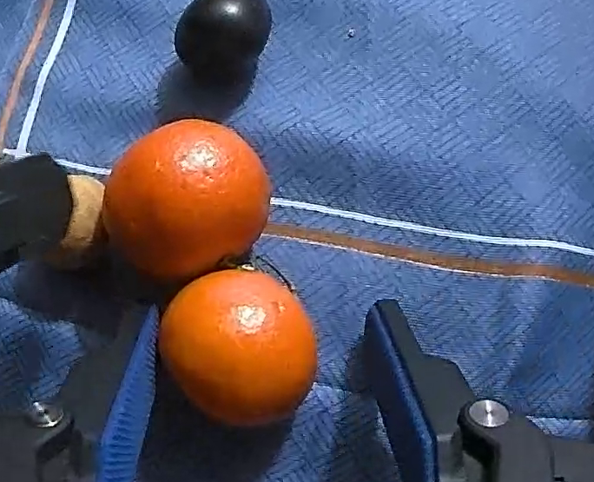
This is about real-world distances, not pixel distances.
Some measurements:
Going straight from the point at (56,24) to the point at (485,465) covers 0.168 m.
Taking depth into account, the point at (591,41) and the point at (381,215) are 0.090 m apart.
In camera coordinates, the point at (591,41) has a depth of 0.140 m.
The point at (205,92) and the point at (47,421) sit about 0.100 m from each other.
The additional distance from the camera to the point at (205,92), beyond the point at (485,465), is 0.070 m.
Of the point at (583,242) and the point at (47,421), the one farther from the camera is the point at (583,242).
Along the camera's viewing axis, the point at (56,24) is 0.150 m out.
